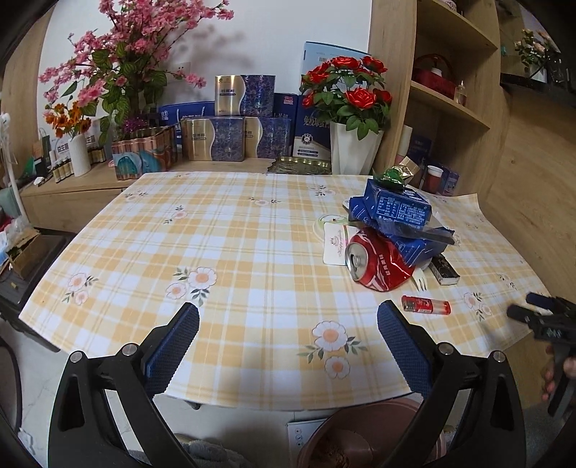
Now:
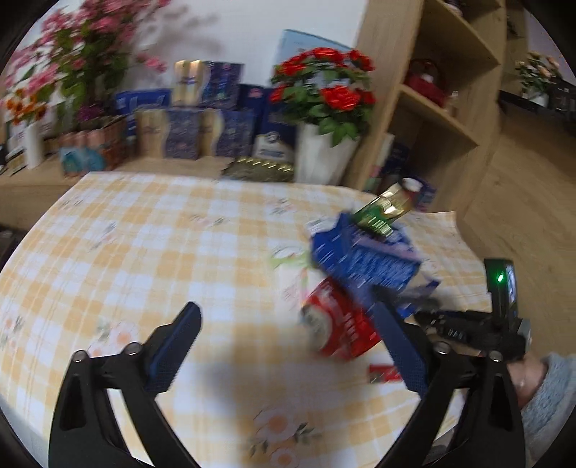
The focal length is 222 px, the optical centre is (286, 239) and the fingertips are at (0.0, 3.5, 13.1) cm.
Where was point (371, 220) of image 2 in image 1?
[389, 178]
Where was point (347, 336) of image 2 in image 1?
[383, 270]
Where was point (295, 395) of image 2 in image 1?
[344, 314]
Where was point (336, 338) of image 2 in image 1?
[373, 266]
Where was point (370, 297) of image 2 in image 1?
[396, 231]
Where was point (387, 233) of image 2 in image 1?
[404, 189]
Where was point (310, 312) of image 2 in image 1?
[351, 252]
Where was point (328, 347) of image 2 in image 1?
[367, 274]
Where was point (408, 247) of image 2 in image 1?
[420, 199]
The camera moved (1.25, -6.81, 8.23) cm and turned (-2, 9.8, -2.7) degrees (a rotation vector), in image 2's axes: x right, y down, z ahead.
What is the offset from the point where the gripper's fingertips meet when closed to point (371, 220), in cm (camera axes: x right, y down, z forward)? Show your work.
Same point in image 1: (389, 178)
Lens distortion: too large to triangulate
Estimated depth ≈ 20.3 cm
Right of the camera ≈ 8.2 cm
Down from the camera ≈ -1.8 cm
Offset = (right, down, depth) - fingertips = (8.2, -1.8, 20.3) - (0.0, 3.5, 13.1) = (8.2, -5.3, 7.2) cm
Between the fingers? no
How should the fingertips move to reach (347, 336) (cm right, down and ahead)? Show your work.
Same point in image 1: (383, 270)
Lens distortion: too large to triangulate
Estimated depth ≈ 20.4 cm
Right of the camera ≈ 6.2 cm
Down from the camera ≈ 9.8 cm
Offset = (right, down, depth) - fingertips = (6.2, 9.8, 20.4) - (0.0, 3.5, 13.1) = (6.2, 6.3, 7.3) cm
Between the fingers? no
